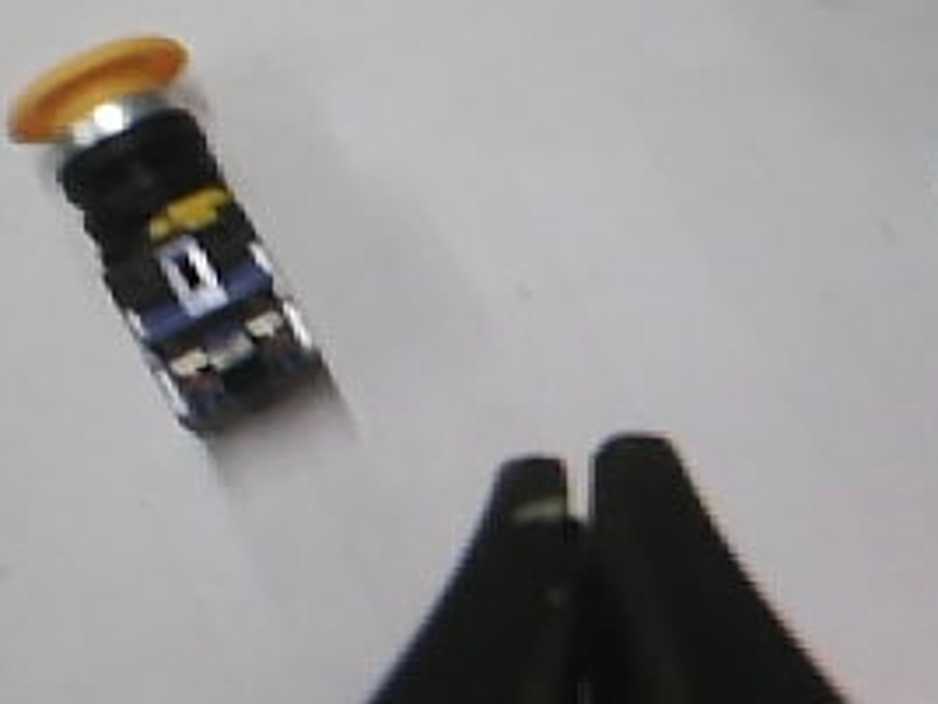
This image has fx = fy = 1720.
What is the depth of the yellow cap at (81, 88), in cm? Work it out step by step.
Real size ≈ 3.6 cm
Endpoints: (9, 124), (179, 42)
Apparent size = √((179 - 9)² + (124 - 42)²) = 189 px
Distance from the camera = focal length · real size / apparent size = 1720 · 3.6 / 189 = 32.8 cm
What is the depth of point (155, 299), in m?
0.323
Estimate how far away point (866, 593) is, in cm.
35.6
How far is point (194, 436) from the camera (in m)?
0.351
